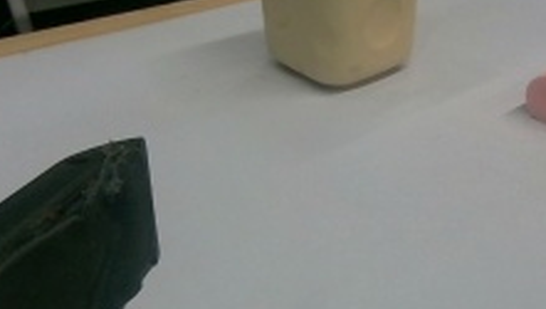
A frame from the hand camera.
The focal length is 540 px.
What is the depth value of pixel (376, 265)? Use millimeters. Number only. 214
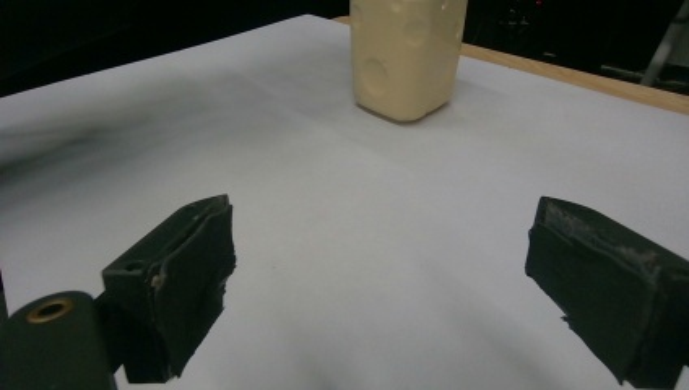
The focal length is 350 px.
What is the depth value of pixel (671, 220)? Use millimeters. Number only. 227
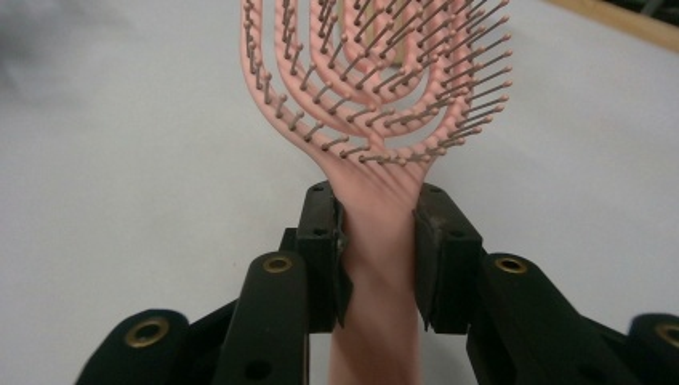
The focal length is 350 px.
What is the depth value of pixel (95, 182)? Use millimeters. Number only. 198
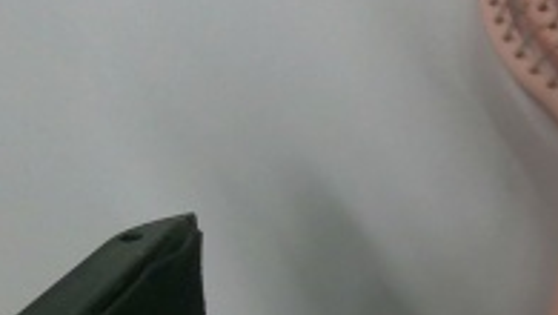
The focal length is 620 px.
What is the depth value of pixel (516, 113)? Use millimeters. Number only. 143
